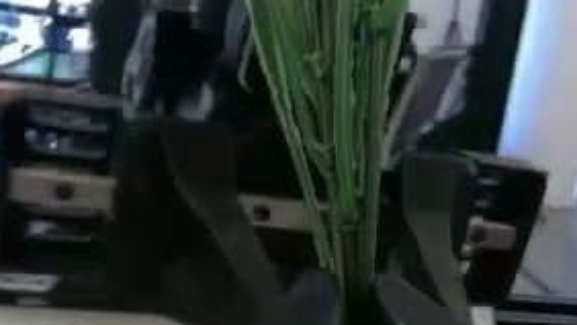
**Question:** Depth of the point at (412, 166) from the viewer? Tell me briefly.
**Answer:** About 0.208 m from the camera.

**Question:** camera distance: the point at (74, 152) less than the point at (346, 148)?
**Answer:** No.

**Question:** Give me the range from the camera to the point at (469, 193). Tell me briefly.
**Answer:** Maybe 0.201 m.

